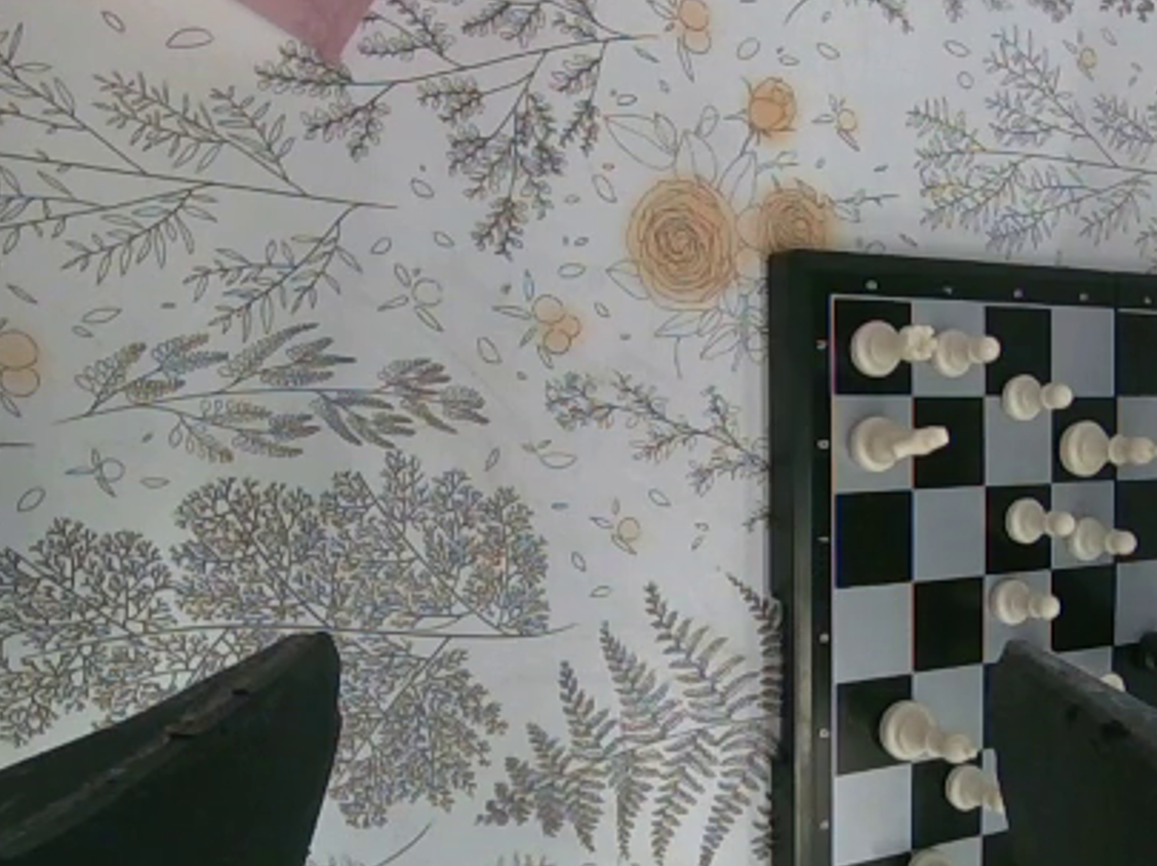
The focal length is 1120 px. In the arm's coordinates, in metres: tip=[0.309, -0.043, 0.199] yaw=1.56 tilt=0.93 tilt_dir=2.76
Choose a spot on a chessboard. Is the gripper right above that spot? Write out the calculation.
Chessboard: at (889, 561)
Where the gripper would land: (373, 564)
Gap right in the picture ≈ 0.168 m
Gap up in the picture ≈ 0.000 m
Picture right, in the arm's axes = (cos(yaw), sin(yaw)) = (cos(1.56), sin(1.56)) = (0.011, 1.000)
Picture up, in the arm's axes = (-sin(yaw), cos(yaw)) = (-1.000, 0.011)
Move = gap right × picture right + gap up × picture up = 0.168 × (0.011, 1.000) + 0.000 × (-1.000, 0.011) = (0.002, 0.168) m
Goal = tip + move = (0.309, -0.043) + (0.002, 0.168) = (0.311, 0.125) m
Distance to move = √(0.002² + 0.168²) = 0.168 m
Lined up (within 0.02 m)? 0.168 ≥ 0.02, so no
